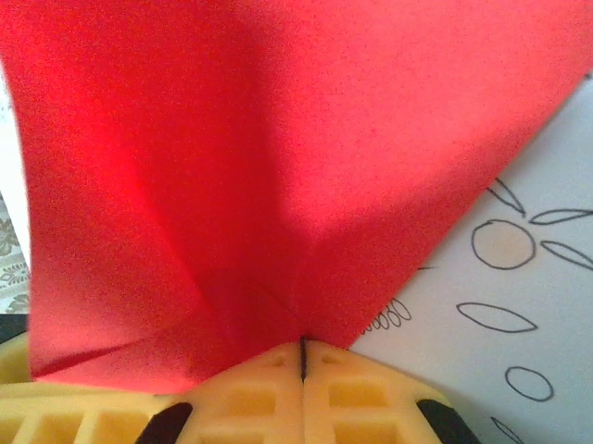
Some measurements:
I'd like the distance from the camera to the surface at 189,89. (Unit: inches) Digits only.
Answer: 2.6
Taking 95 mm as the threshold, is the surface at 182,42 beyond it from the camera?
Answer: Nope.
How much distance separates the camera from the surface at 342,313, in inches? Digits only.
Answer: 3.0
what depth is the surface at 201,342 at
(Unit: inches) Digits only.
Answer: 3.2
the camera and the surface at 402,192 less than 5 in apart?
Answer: Yep.
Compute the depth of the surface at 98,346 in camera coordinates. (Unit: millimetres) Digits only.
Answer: 71
